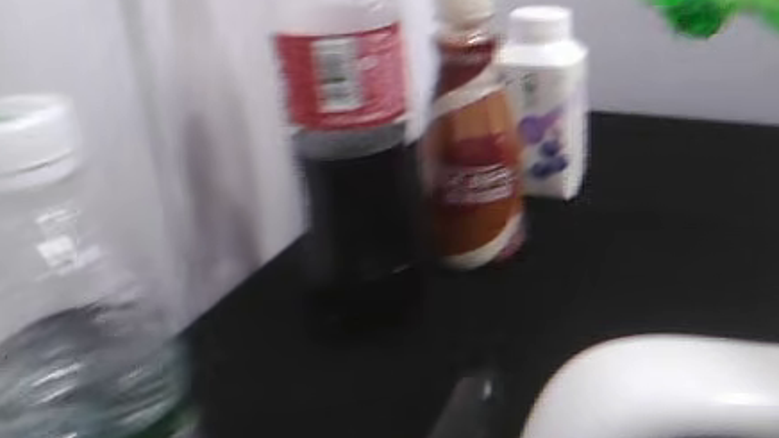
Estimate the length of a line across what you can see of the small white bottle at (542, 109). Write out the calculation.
Real size: about 11.7 cm
Edges: (542, 6), (542, 197)
Size in the image = 197 - 6 = 191 px
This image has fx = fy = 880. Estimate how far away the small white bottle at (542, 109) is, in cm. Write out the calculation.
Depth = focal length * real size / size in the image = 880 * 11.7 / 191 = 53.9 cm
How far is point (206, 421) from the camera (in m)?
0.35
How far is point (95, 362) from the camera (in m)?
0.23
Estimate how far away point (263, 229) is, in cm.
47.0
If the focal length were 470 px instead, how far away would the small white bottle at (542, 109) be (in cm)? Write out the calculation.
Depth = focal length * real size / size in the image = 470 * 11.7 / 191 = 28.8 cm
